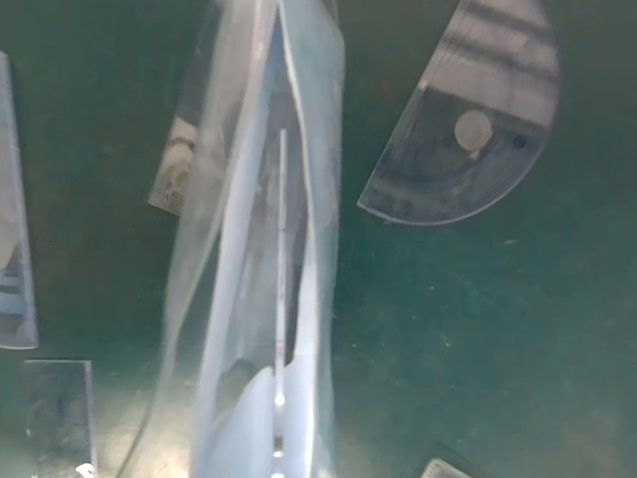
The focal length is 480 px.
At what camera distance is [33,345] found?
0.585 ft

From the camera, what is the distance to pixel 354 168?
0.589 ft

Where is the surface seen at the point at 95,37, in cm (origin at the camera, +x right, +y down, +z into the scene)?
(-8.3, -7.0, 17.3)

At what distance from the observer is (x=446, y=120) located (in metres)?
0.180

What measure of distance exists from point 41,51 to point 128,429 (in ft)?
0.458

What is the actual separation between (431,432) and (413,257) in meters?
0.063

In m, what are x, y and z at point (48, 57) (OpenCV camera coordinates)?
(-0.102, -0.064, 0.173)

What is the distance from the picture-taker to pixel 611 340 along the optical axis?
0.186m

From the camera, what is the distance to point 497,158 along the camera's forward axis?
181 mm

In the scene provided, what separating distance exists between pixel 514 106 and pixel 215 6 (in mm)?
112

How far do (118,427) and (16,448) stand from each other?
0.044 metres

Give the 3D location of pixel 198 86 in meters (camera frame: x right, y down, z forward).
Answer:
(-0.045, -0.052, 0.176)

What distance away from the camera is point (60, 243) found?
17.7 centimetres

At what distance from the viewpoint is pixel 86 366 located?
180 millimetres

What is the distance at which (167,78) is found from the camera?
0.175 metres

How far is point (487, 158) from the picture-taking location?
18.1cm

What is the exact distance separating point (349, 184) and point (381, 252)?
2.6 cm

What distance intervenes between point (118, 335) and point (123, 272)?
0.93 inches
